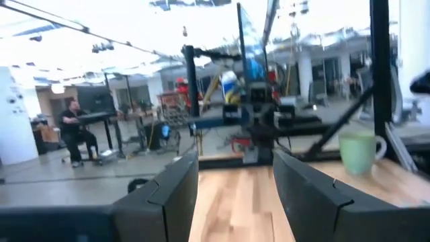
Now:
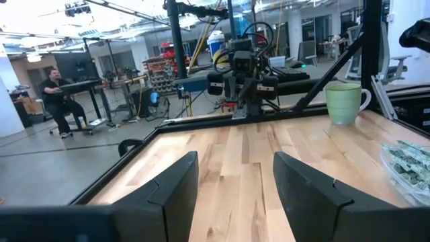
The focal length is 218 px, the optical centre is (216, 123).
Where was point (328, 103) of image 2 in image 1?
[341, 151]
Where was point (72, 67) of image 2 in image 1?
[91, 99]
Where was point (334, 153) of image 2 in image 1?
hidden
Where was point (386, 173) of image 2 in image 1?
hidden
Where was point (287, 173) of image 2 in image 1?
on the gripper
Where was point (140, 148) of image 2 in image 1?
hidden
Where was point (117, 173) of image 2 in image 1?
hidden
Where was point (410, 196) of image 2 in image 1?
out of view
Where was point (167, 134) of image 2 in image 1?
hidden
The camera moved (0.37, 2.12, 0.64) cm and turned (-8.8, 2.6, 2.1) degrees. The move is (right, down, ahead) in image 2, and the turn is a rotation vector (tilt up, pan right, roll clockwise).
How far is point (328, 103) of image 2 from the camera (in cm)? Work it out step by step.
In image 1: (341, 151)
Lens distortion: small
With the camera's turn undone = (341, 151) rotated by (8.8, -2.6, -2.1) degrees = (328, 113)
Shift in y = 113 - 103 = 10 px
Pixels from centre = 113 - 123 = -10 px
Depth = (focal length * move down - pixels from centre * move ahead) / shift = (218 * 2.12 - (-10) * 0.64) / 10 = (462.16 - (-6.4)) / 10 = 468.56 / 10 = 46.9 cm
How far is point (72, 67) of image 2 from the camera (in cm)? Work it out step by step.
In image 1: (91, 99)
Lens distortion: small
With the camera's turn undone = (91, 99) rotated by (8.8, -2.6, -2.1) degrees = (72, 68)
Shift in y = 68 - 67 = 1 px, too small to triangulate
Depth by eye ≈ 323.4 cm
